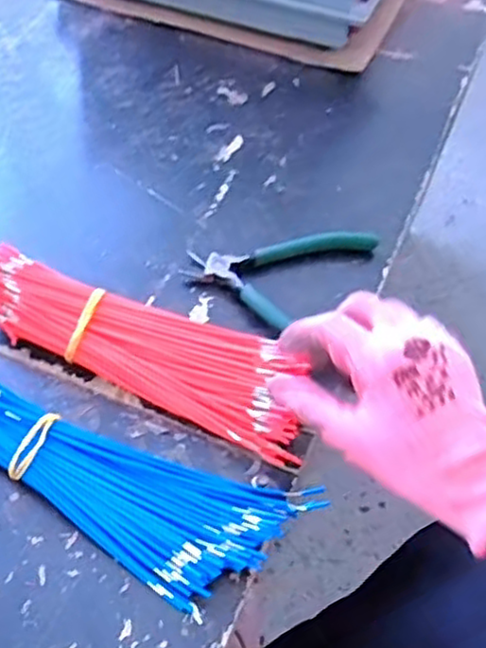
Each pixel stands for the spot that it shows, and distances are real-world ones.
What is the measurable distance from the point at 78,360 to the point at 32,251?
0.131 metres

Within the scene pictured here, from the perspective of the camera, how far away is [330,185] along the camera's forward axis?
643 mm

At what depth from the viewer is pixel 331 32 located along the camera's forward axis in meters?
0.757

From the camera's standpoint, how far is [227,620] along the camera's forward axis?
1.235 ft

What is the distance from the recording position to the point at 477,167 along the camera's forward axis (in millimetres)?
1569

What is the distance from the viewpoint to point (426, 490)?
1.197 feet

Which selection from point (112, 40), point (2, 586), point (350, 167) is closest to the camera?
point (2, 586)

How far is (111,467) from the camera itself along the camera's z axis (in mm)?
425

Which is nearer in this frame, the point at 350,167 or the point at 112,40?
the point at 350,167

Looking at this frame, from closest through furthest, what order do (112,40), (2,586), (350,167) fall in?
1. (2,586)
2. (350,167)
3. (112,40)

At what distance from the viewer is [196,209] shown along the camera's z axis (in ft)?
2.001

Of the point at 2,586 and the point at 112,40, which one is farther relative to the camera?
the point at 112,40

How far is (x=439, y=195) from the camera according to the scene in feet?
4.971

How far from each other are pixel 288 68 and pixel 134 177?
218mm

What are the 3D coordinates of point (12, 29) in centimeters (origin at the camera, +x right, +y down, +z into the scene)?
(-24.0, -28.9, 77.0)

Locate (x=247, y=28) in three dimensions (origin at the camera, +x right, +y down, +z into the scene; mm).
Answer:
(-4, -280, 788)

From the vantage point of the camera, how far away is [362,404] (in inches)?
15.02

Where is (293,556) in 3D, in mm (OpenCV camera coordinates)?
(75, 339, 972)

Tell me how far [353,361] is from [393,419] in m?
0.038

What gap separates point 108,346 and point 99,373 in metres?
0.019

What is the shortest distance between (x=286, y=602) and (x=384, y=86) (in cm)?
63.9

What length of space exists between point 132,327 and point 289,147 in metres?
0.266
